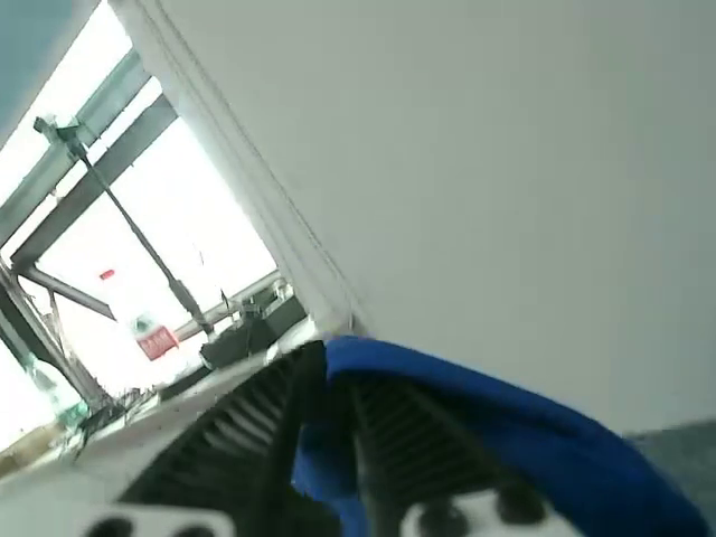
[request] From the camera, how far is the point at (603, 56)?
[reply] 46.4 centimeters
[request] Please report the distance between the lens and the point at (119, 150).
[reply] 111.3 centimeters
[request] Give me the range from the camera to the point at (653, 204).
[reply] 48.6 centimeters
